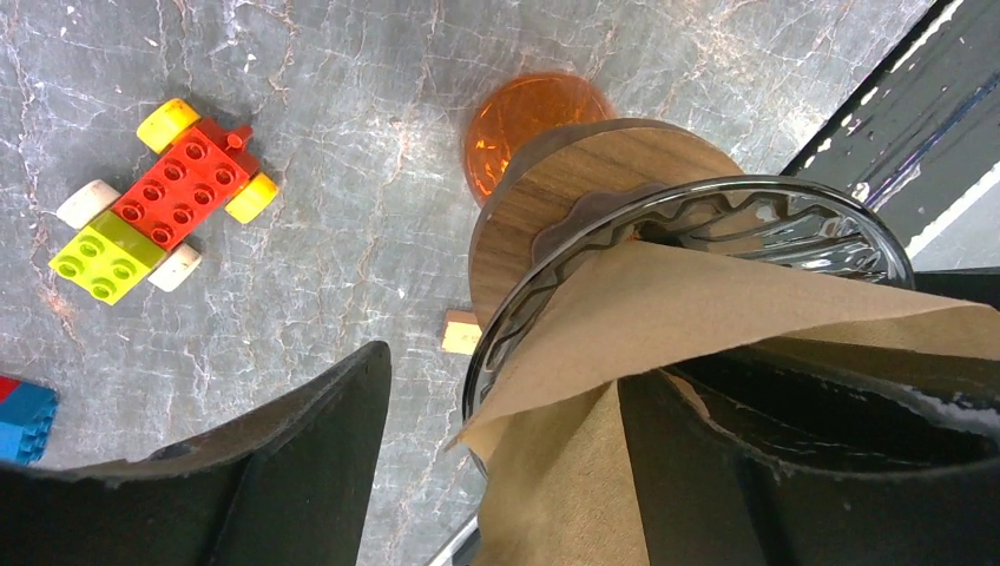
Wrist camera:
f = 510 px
How far forward along the approach axis does the toy brick car at (133, 224) sit relative to the gripper's fingertips? Round it. about 10 cm
distance left right from fingers to the toy brick car at (133, 224)? Round it. left 18 cm
